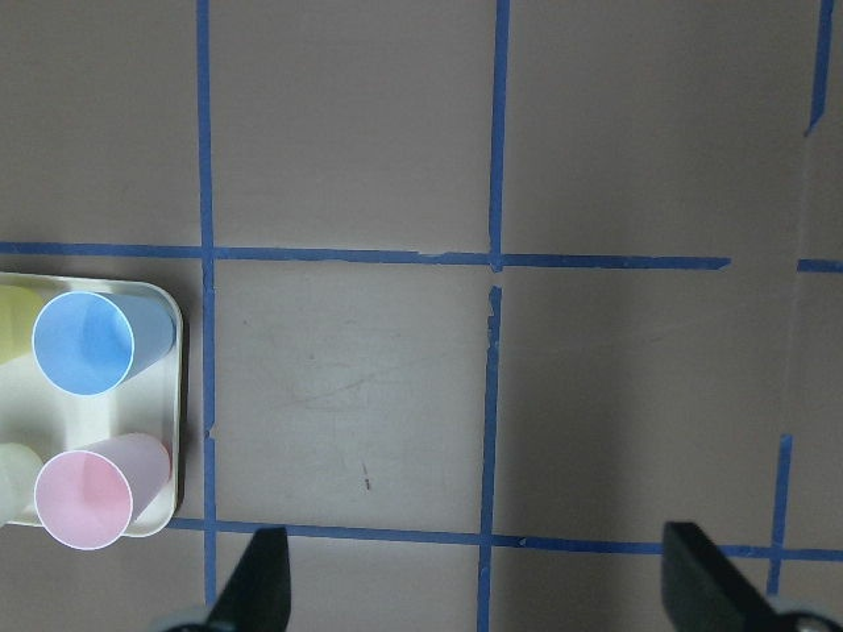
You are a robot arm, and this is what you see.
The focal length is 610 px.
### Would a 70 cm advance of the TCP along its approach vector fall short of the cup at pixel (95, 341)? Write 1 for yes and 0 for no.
0

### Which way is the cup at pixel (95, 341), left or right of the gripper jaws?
left

